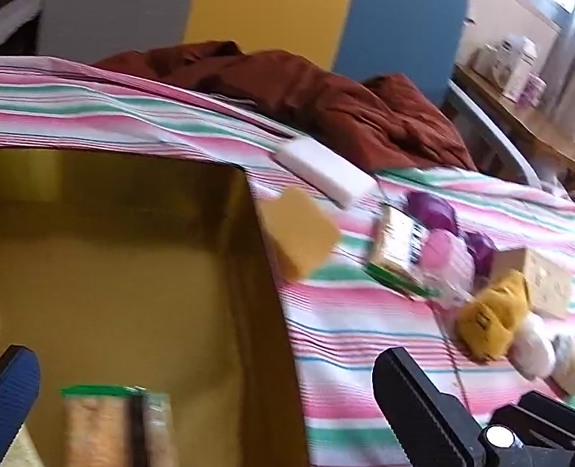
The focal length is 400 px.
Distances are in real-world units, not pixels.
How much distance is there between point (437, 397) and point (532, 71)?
64.99 inches

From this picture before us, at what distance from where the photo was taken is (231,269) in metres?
0.289

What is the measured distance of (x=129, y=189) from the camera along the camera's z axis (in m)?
0.286

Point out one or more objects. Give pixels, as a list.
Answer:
- cluttered side desk [554, 138]

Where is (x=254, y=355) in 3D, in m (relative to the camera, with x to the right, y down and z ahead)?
(-0.018, 0.075, 0.239)

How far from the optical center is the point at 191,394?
0.214m

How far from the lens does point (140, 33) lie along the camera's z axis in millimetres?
841

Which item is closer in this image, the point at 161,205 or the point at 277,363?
the point at 277,363

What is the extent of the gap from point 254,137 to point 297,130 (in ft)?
0.203

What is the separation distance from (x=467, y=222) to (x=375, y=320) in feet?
0.854

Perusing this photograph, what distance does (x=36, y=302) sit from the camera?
21.6 centimetres

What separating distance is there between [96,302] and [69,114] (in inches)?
9.65

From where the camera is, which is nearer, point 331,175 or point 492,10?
point 331,175

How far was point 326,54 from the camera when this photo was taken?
3.151 feet

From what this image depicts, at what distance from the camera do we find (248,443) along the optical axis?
20.3 centimetres

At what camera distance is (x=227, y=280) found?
0.282 m

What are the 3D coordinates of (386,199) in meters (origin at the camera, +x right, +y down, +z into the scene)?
(0.112, -0.038, 0.443)

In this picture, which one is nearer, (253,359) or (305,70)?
(253,359)
